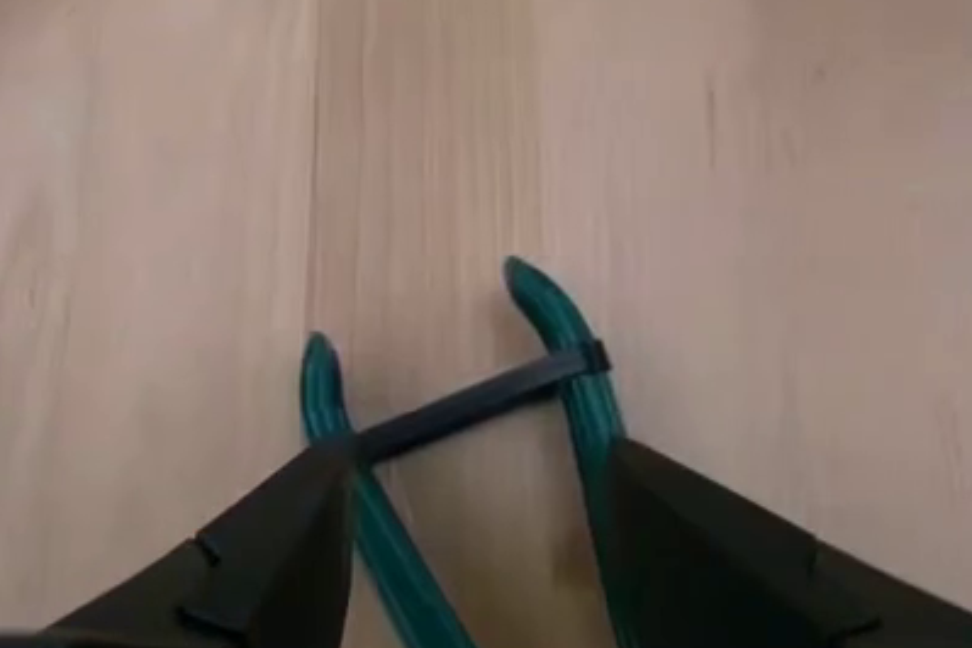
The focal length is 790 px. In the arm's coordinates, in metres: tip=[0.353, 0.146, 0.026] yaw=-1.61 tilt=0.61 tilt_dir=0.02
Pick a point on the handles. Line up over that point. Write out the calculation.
Handles: at (395, 563)
Going straight down, the gripper lands at: (480, 489)
Gap right in the image ≈ -0.014 m
Gap up in the image ≈ -0.014 m
Image right, in the arm's axes = (cos(yaw), sin(yaw)) = (cos(-1.61), sin(-1.61)) = (-0.039, -0.999)
Image up, in the arm's axes = (-sin(yaw), cos(yaw)) = (0.999, -0.039)
Move = gap right × image right + gap up × image up = -0.014 × (-0.039, -0.999) + (-0.014) × (0.999, -0.039) = (-0.013, 0.015) m
New position = tip + move = (0.353, 0.146) + (-0.013, 0.015) = (0.340, 0.161) m
Length of the move = √((-0.013)² + 0.015²) = 0.01985 m
Lined up to begin with (within 0.02 m)? 0.01985 < 0.02, so yes
